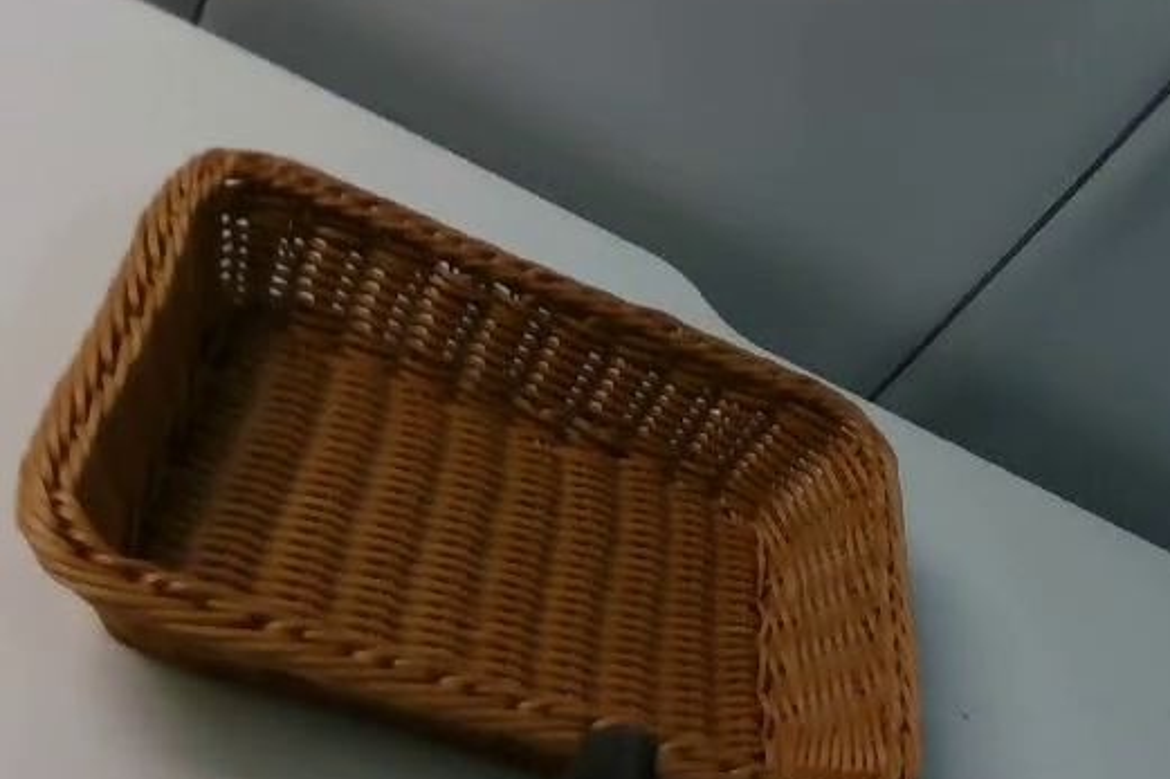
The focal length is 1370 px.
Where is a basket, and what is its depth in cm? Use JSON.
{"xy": [474, 512], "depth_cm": 52.2}
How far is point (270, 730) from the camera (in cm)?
42.7
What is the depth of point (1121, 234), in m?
0.699
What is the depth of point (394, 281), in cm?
52.8
